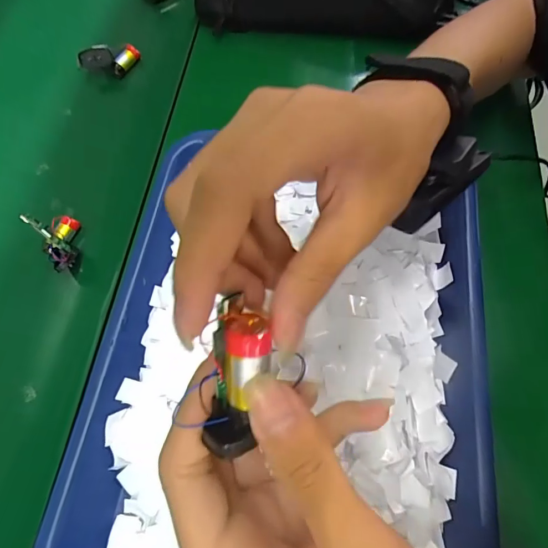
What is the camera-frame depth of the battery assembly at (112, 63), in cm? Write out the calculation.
Edges: (77, 59), (140, 58)
Physical span parallel to the image plane ≈ 6.9 cm
Span in the image = sqrt((140 - 77)^2 + (59 - 58)^2) = 63 px
Focal length ≈ 390 px
Distance = focal length * physical span / span in the image = 390 * 6.9 / 63 = 42.7 cm
